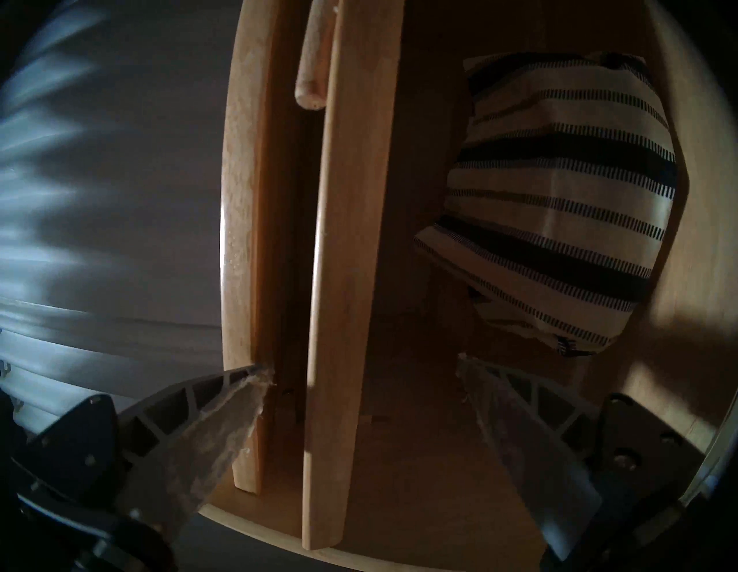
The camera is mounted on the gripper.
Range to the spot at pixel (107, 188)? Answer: Approximately 79.1 cm.
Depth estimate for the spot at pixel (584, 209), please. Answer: 11.6 cm or so.
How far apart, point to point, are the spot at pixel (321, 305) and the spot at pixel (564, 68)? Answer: Roughly 16.7 cm in a straight line.
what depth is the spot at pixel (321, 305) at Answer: Depth: 7.8 cm.
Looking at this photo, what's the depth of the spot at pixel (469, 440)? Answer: The spot at pixel (469, 440) sits about 18.5 cm away.
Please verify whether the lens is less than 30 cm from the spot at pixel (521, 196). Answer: yes
